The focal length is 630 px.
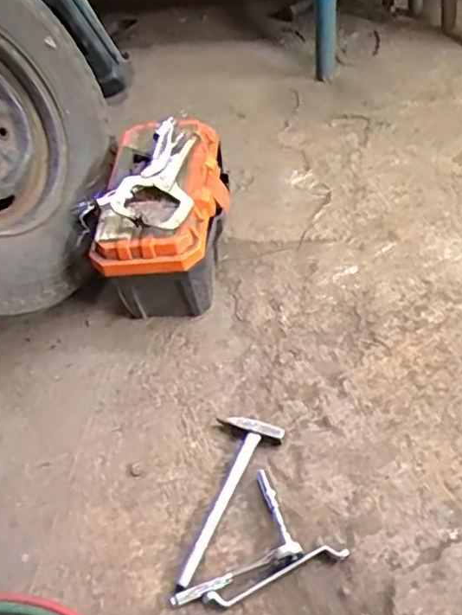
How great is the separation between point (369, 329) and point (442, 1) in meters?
1.23

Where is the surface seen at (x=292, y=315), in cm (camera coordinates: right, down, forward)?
(12.2, 1.6, 123.4)

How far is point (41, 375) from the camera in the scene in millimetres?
1225

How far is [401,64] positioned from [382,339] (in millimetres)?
1017

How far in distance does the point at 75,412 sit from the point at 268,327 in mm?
389

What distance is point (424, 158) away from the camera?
148.0 centimetres

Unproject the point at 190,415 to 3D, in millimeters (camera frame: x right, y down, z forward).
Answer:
(-70, 191, 1115)

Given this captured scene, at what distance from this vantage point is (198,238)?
44.30 inches

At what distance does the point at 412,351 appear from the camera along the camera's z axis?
1.11 metres

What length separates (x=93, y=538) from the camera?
1.00m

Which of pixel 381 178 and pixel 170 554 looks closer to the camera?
pixel 170 554

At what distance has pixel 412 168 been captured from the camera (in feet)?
4.79

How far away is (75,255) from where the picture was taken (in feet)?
3.98

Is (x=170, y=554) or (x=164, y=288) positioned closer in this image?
(x=170, y=554)

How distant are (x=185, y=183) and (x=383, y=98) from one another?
0.73 metres

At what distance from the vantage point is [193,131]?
129.7 cm

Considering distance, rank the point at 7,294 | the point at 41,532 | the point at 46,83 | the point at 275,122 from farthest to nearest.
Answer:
the point at 275,122 > the point at 46,83 > the point at 7,294 > the point at 41,532

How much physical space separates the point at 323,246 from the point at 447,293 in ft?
0.92

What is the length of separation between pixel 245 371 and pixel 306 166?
59.9 cm

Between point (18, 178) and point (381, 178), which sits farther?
point (381, 178)

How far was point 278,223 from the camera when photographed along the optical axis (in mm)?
1409

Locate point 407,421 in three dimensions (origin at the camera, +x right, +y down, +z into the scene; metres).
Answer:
(0.292, 0.190, 1.026)

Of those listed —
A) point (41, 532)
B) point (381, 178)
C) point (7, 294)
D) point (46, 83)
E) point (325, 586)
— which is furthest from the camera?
point (381, 178)
